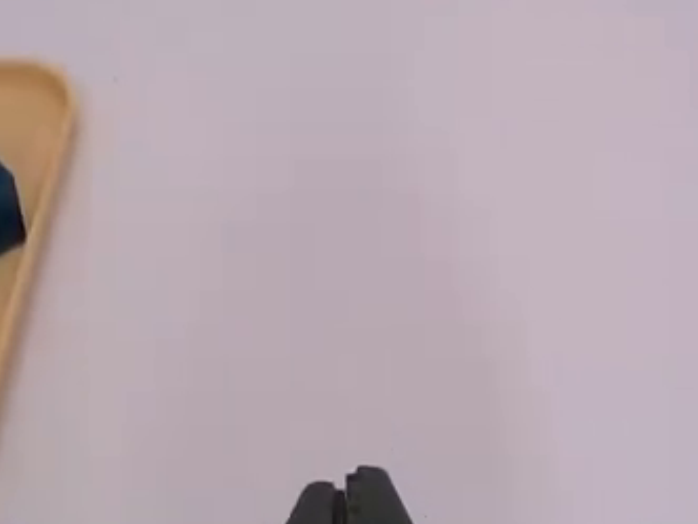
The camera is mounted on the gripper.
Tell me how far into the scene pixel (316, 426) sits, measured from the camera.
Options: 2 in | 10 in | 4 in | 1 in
10 in
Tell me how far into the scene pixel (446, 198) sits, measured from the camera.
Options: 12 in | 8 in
12 in
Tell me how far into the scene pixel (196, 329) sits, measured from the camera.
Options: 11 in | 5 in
11 in
